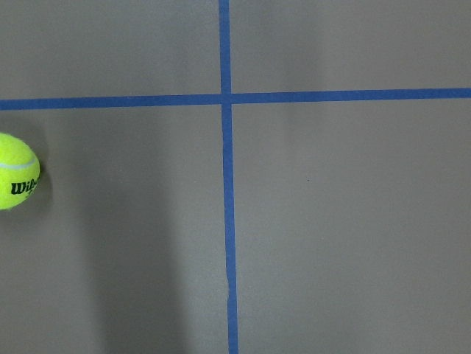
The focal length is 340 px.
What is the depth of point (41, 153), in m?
0.335
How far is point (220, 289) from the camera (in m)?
0.352
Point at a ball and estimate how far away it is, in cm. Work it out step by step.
Pixel: (20, 169)
Edge pixels: (20, 139), (20, 203)
Size in pixels = 203 - 139 = 64 px
True size: about 5.6 cm
Depth = focal length * true size / size in pixels = 340 * 5.6 / 64 = 29.7 cm
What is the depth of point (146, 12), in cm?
32.7
